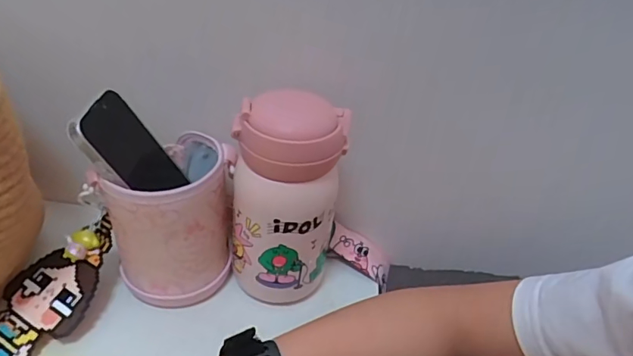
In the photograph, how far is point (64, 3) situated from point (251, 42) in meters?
0.17

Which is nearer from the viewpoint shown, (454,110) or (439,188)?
(454,110)

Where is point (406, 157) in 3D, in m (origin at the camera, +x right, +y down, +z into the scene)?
(0.086, -0.020, 0.441)

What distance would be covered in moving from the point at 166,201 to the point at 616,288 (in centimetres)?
29.9

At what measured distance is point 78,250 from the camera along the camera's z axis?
0.38 metres

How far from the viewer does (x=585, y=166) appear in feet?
1.43

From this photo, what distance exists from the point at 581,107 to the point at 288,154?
27.1 cm

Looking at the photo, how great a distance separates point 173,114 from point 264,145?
18.7cm

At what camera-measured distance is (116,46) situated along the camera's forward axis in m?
0.41

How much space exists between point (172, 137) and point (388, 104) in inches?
9.18

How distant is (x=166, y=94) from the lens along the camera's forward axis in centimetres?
44.5

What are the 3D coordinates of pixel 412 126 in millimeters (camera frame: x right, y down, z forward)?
(87, -46, 418)

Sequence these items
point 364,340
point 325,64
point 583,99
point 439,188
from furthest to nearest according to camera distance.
point 439,188, point 583,99, point 325,64, point 364,340

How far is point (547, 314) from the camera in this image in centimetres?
31.0

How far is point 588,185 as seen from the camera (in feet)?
1.46

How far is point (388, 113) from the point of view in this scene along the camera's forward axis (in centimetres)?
41.0

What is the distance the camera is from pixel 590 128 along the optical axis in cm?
41.7

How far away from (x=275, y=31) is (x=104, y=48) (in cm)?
18.3

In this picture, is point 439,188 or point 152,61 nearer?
point 152,61

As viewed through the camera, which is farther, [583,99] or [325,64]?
[583,99]

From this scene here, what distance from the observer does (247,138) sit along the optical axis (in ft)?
1.07

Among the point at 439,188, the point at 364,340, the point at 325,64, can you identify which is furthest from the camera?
the point at 439,188

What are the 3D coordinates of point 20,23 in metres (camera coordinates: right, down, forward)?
(-0.259, -0.136, 0.404)
